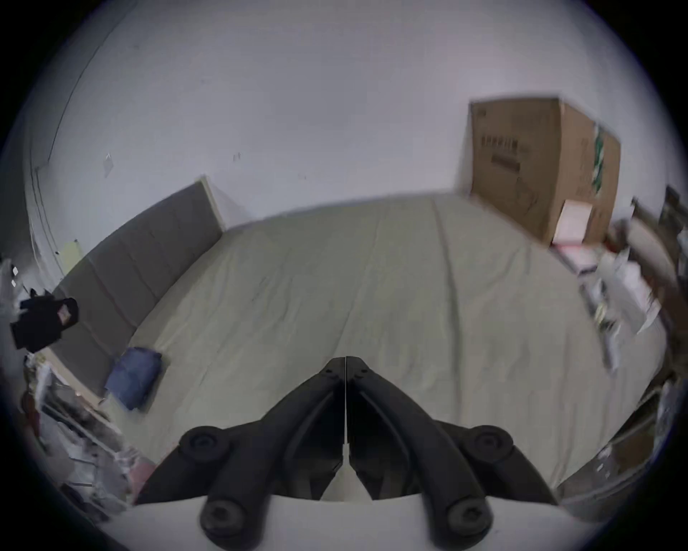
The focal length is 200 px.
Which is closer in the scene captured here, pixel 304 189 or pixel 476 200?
pixel 476 200

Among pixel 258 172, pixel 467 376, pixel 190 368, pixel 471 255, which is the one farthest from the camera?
pixel 258 172

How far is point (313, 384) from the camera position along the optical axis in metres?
0.082

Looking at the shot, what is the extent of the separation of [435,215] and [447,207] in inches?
4.68

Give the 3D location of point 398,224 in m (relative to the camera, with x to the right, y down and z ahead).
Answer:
(0.192, -0.183, 0.693)

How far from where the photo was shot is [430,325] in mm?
351

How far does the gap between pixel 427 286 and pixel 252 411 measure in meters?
0.425

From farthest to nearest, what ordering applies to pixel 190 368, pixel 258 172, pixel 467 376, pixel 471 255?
pixel 258 172, pixel 471 255, pixel 190 368, pixel 467 376

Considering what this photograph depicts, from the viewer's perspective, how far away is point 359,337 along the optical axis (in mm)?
362

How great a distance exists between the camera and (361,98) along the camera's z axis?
0.710 metres

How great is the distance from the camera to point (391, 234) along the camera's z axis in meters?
0.645

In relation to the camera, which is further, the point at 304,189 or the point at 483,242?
the point at 304,189

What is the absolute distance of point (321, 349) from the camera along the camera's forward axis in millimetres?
355

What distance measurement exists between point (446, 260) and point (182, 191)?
1.209 m

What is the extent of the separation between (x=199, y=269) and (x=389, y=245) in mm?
784

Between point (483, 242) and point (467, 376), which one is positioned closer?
point (467, 376)

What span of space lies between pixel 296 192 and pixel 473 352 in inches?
41.49

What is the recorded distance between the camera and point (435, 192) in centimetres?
94.2

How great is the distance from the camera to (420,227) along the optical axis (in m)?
0.651

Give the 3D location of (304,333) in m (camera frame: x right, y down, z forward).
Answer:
(-0.078, 0.114, 0.391)

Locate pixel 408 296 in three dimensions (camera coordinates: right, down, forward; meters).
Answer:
(0.137, 0.044, 0.419)

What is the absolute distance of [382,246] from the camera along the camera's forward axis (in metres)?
0.594

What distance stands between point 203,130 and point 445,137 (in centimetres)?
130.7
